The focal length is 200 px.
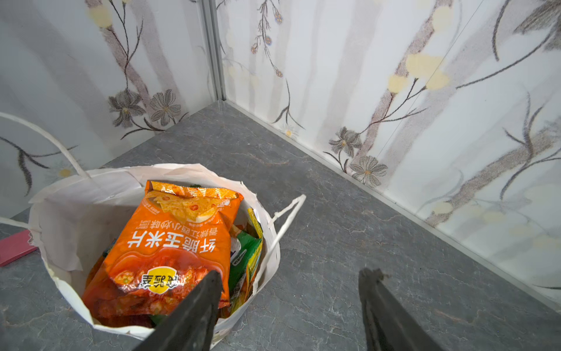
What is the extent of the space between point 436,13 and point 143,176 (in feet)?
1.721

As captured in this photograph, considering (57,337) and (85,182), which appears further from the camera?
(57,337)

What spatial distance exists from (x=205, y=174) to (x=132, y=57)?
17.99 inches

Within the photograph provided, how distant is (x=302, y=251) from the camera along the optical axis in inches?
18.00

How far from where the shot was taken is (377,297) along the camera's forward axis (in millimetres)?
80

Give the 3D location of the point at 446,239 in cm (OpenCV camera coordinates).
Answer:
(43.9, 18.5, 55.0)

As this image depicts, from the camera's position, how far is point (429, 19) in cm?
35.1

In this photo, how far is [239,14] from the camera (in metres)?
0.546

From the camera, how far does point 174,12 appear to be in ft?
1.704

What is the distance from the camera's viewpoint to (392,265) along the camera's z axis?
0.467m

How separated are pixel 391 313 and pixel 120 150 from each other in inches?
29.15

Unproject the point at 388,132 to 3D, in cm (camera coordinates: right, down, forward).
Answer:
(25.3, -8.6, 50.4)

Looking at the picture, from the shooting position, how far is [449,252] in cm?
50.6

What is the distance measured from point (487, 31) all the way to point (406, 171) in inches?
11.87

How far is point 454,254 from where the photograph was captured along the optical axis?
0.505m

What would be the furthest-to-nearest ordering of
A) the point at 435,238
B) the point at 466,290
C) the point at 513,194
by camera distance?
the point at 435,238 → the point at 466,290 → the point at 513,194

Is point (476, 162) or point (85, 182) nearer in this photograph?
point (85, 182)
